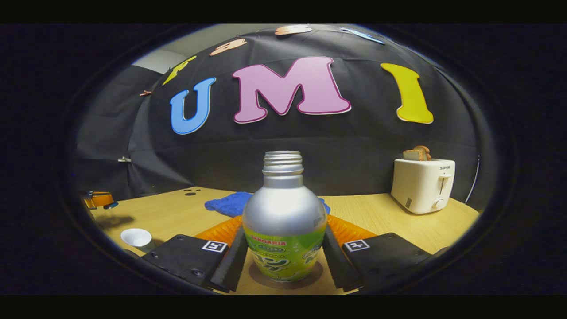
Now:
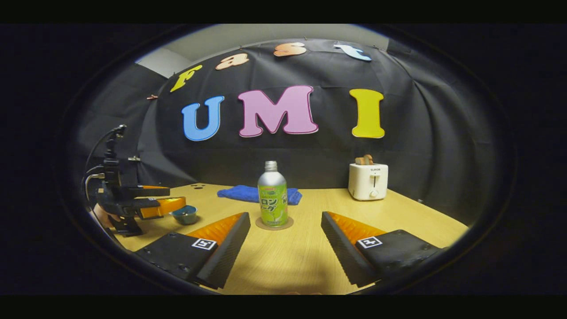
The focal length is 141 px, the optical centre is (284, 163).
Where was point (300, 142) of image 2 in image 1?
[325, 128]
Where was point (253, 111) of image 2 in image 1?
[252, 88]
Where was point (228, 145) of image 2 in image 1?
[223, 138]
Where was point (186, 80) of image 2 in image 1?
[178, 71]
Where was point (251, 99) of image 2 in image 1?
[250, 75]
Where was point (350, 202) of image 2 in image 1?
[403, 217]
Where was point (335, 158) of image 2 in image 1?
[375, 151]
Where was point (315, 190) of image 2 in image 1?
[344, 198]
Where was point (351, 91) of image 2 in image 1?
[382, 65]
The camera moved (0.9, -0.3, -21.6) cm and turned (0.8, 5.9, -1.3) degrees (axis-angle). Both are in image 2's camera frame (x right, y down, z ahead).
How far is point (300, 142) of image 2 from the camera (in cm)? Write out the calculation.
In image 1: (325, 128)
Lens distortion: too large to triangulate
Depth by eye ≈ 61.0 cm
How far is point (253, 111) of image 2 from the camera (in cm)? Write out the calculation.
In image 1: (252, 88)
Lens distortion: too large to triangulate
Depth by eye ≈ 61.4 cm
